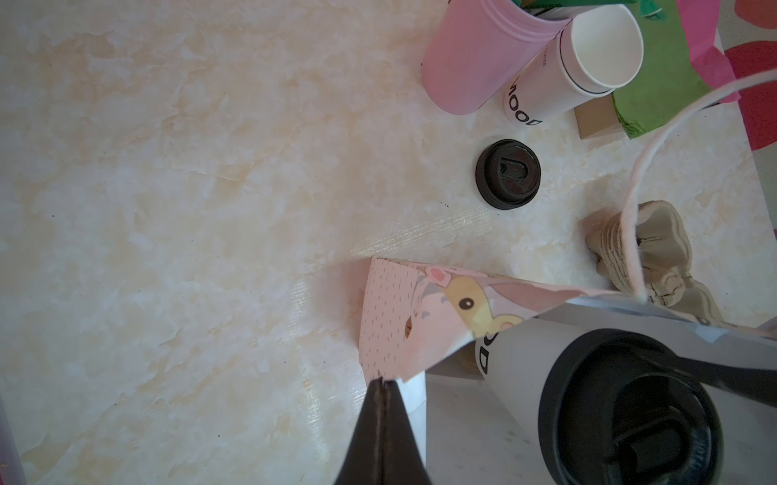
Which half of the frame is the better place to drop a tool that must not touch the white cup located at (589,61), left or right?

left

Which vertical edge of the picture, left or right, is nearest to the black lid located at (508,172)?

right

What sign is the black lid's horizontal offset from centre if rightward counts as positive, negative or positive?

positive

In pixel coordinates where y counts downward from the top row, which of the black lid or the white cup has the larger y value?

the black lid

